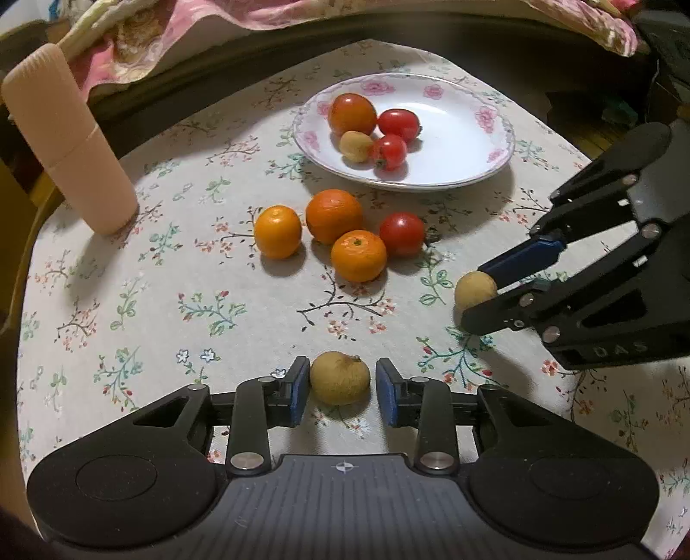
the depth at pixel (104, 92)?

224 millimeters

Verify: pixel (94, 261) has smaller depth from the camera than pixel (435, 510).

No

So how much further back is pixel (413, 170) than pixel (497, 306), then?

95 millimeters

So how far away from us is pixel (192, 283) in this picture?

207 millimeters

How far away does pixel (512, 231) sit from the point where this was shot?

208 millimeters

